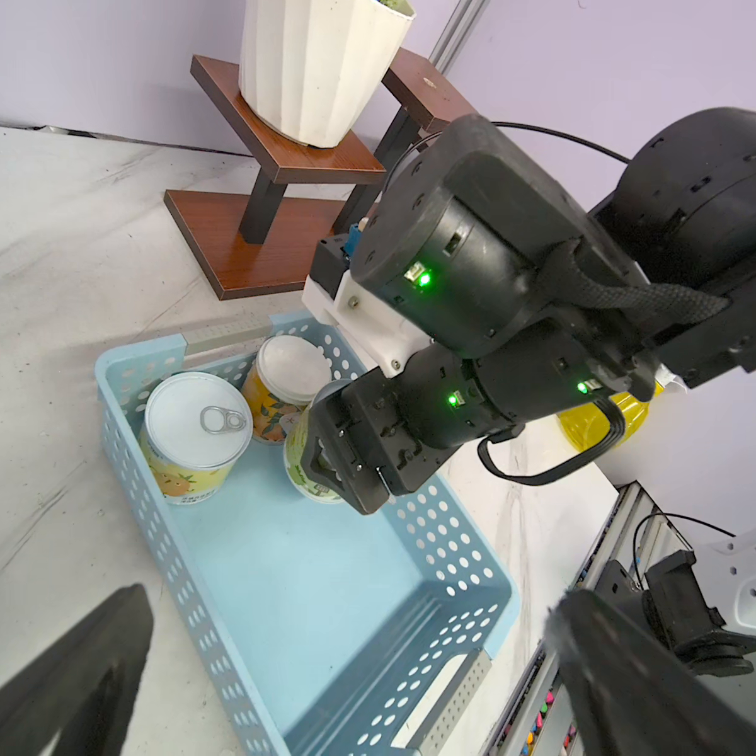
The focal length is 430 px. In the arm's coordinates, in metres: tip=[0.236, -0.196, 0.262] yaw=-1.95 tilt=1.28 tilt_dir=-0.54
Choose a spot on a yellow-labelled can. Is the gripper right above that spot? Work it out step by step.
Yellow-labelled can: pixel (197, 425)
Where the gripper would land: (157, 735)
Offset right in the image ≈ -0.033 m (as if seen from straight overhead; perspective puts the point's pixel right of the landing spot)
Offset up in the image ≈ 0.157 m
Image right, in the arm's axes = (cos(yaw), sin(yaw)) = (cos(-1.95), sin(-1.95)) = (-0.370, -0.929)
Image up, in the arm's axes = (-sin(yaw), cos(yaw)) = (0.929, -0.370)
Move = offset right · image right + offset up · image up = -0.033 · (-0.370, -0.929) + 0.157 · (0.929, -0.370) = (0.158, -0.027) m
Target = tip + move = (0.236, -0.196) + (0.158, -0.027) = (0.394, -0.223) m
Length of the move = √(0.158² + (-0.027)²) = 0.160 m
Lined up (within 0.02 m)? 0.160 ≥ 0.02, so no
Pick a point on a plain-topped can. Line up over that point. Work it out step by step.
Plain-topped can: pixel (291, 370)
Where the gripper would land: (157, 735)
Offset right in the image ≈ 0.023 m
Offset up in the image ≈ 0.219 m
Image right, in the arm's axes = (cos(yaw), sin(yaw)) = (cos(-1.95), sin(-1.95)) = (-0.370, -0.929)
Image up, in the arm's axes = (-sin(yaw), cos(yaw)) = (0.929, -0.370)
Move = offset right · image right + offset up · image up = 0.023 · (-0.370, -0.929) + 0.219 · (0.929, -0.370) = (0.195, -0.102) m
Target = tip + move = (0.236, -0.196) + (0.195, -0.102) = (0.431, -0.298) m
Length of the move = √(0.195² + (-0.102)²) = 0.220 m
Lined up before the move (within 0.02 m)? 0.220 ≥ 0.02, so no
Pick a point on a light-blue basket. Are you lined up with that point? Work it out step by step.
Light-blue basket: pixel (307, 576)
Where the gripper would land: (157, 735)
Offset right in the image ≈ 0.085 m
Offset up in the image ≈ 0.100 m
Image right, in the arm's axes = (cos(yaw), sin(yaw)) = (cos(-1.95), sin(-1.95)) = (-0.370, -0.929)
Image up, in the arm's axes = (-sin(yaw), cos(yaw)) = (0.929, -0.370)
Move = offset right · image right + offset up · image up = 0.085 · (-0.370, -0.929) + 0.100 · (0.929, -0.370) = (0.061, -0.116) m
Target = tip + move = (0.236, -0.196) + (0.061, -0.116) = (0.297, -0.312) m
Length of the move = √(0.061² + (-0.116)²) = 0.131 m
Lined up (within 0.02 m)? 0.131 ≥ 0.02, so no
